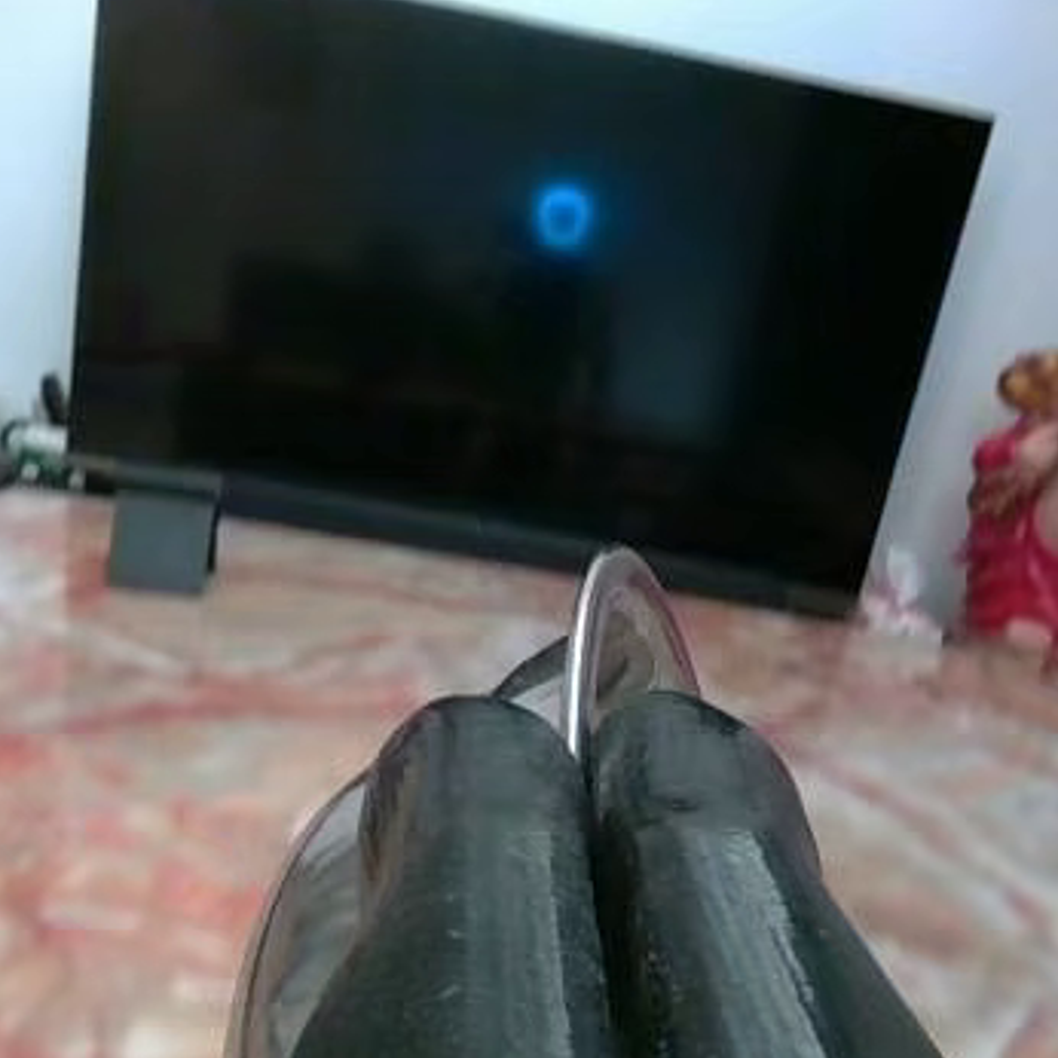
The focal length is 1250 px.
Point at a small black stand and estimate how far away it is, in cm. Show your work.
Location: (160, 530)
Edges: (158, 591), (169, 476)
Apparent span = sqrt((169 - 158)**2 + (591 - 476)**2) = 116 px
Real span ~ 7.7 cm
Distance from the camera = focal length * real span / apparent span = 1250 * 7.7 / 116 = 83.0 cm
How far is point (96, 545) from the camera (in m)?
0.918
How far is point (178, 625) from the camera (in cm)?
76.9
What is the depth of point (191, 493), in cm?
82.3
